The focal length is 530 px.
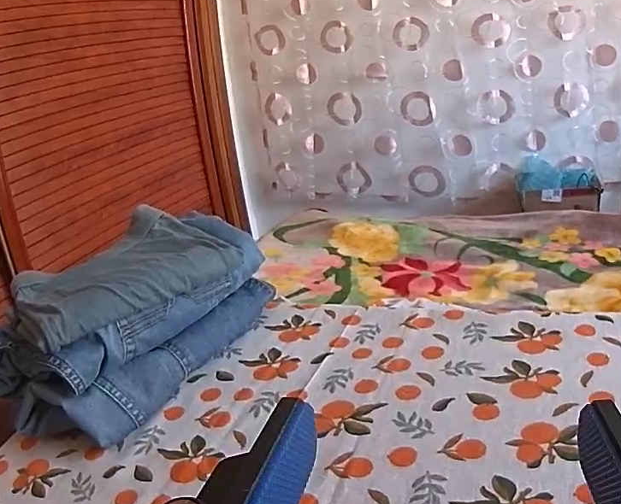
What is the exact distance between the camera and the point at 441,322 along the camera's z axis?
50.7 cm

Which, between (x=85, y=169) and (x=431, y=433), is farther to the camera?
(x=85, y=169)

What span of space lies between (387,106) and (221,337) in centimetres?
169.7

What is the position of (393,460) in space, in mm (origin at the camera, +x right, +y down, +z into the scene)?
(54, 145, 349)

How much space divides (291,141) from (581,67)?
1.189m

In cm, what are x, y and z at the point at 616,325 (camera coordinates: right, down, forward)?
(28.3, 6.9, 43.7)

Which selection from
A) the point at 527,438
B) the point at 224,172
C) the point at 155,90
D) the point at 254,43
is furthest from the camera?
the point at 254,43

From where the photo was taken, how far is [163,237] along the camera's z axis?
0.528 metres

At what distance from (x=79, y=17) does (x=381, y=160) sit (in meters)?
1.403

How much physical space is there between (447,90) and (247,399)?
5.623ft

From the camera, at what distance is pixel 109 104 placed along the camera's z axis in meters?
1.023

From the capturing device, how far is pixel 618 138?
5.577 feet

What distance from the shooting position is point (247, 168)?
232.9 centimetres

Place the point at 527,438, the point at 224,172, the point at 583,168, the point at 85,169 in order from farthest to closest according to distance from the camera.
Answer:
the point at 583,168 > the point at 224,172 > the point at 85,169 > the point at 527,438

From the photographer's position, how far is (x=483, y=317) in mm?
505

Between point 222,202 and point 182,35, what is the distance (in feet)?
1.457

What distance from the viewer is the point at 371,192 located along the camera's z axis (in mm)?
2157

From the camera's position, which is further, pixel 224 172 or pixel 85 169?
pixel 224 172

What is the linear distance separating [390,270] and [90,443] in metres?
0.856

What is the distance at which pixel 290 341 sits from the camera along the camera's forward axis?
0.529m

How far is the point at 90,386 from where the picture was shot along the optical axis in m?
0.382

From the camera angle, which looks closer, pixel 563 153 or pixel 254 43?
pixel 563 153

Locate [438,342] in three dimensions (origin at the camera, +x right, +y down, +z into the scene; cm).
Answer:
(11.6, 8.4, 47.5)
